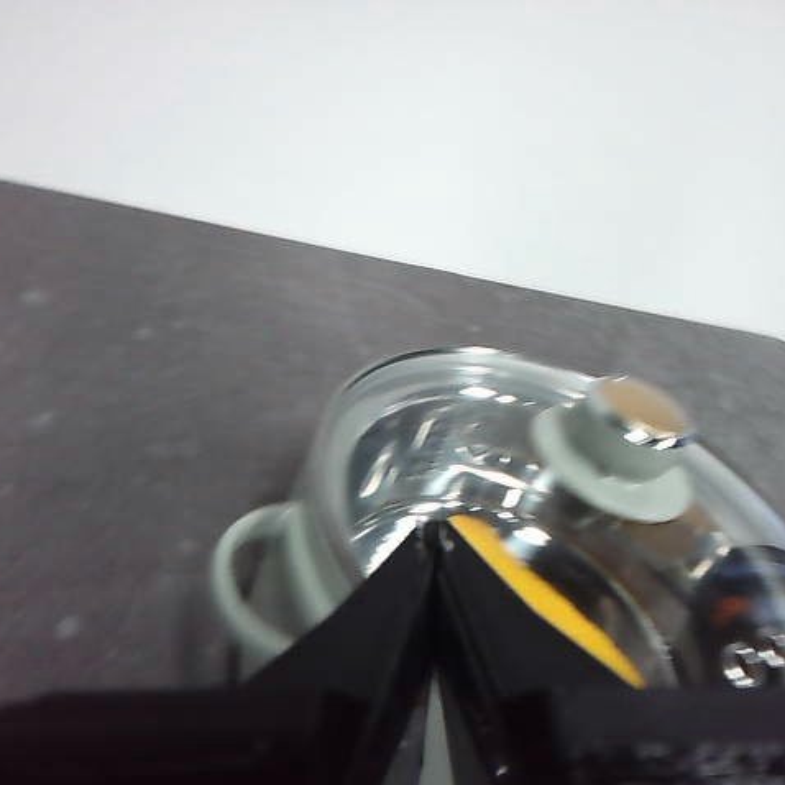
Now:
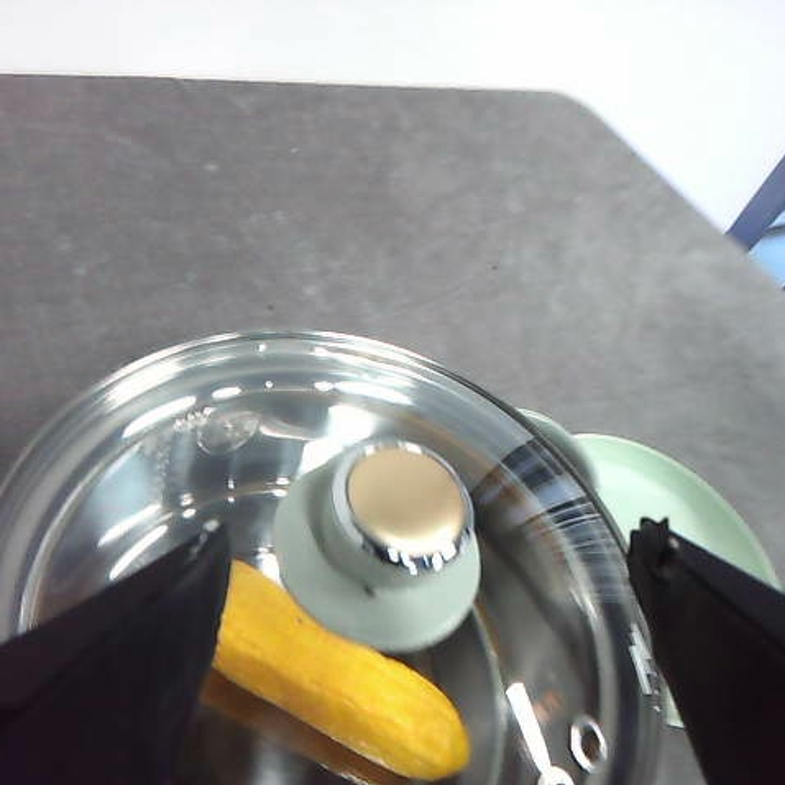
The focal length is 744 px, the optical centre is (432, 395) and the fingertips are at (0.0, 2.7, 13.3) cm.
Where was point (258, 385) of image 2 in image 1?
[507, 392]
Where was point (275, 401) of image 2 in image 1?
[516, 411]
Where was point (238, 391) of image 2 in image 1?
[490, 394]
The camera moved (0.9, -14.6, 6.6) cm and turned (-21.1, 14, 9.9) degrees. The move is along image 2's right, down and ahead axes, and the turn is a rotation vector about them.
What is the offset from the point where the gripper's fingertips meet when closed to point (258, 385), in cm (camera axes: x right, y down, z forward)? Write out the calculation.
In image 1: (507, 392)
Lens distortion: small
Corrected for the turn = (507, 392) rotated by (21.1, -14, -9.9) degrees = (295, 106)
Shift in y = 106 − 385 = -279 px
Pixels from centre = 106 − 395 = -289 px
Depth = (focal length × move down − pixels from centre × move ahead) / shift = (744 × (-14.6) − (-289) × 6.6) / (-279) = (-10862.4 − (-1907.4)) / (-279) = -8955 / (-279) = 32.1 cm
Right of the camera = (x − centre x) × depth / focal length = (258 − 432) × 32.1 / 744 = -7.5 cm
Down from the camera = (y − centre y) × depth / focal length = (385 − 395) × 32.1 / 744 = -0.4 cm
From the fingertips = (right, down, depth) − fingertips = (-7.5, -0.4, 32.1) − (0.0, 2.7, 13.3) = (-7.5, -3.1, 18.8) cm
Would closing now pinch that exact spot? no
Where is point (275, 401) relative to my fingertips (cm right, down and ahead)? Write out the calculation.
In image 1: (516, 411)
Lens distortion: small
Corrected for the turn = (516, 411) rotated by (21.1, -14, -9.9) degrees = (308, 126)
Shift in y = 126 − 401 = -275 px
Pixels from centre = 126 − 395 = -269 px
Depth = (focal length × move down − pixels from centre × move ahead) / shift = (744 × (-14.6) − (-269) × 6.6) / (-275) = (-10862.4 − (-1775.4)) / (-275) = -9087 / (-275) = 33.0 cm
Right of the camera = (x − centre x) × depth / focal length = (275 − 432) × 33.0 / 744 = -7.0 cm
Down from the camera = (y − centre y) × depth / focal length = (401 − 395) × 33.0 / 744 = 0.3 cm
From the fingertips = (right, down, depth) − fingertips = (-7.0, 0.3, 33.0) − (0.0, 2.7, 13.3) = (-7.0, -2.4, 19.7) cm
Would closing now pinch that exact spot? no
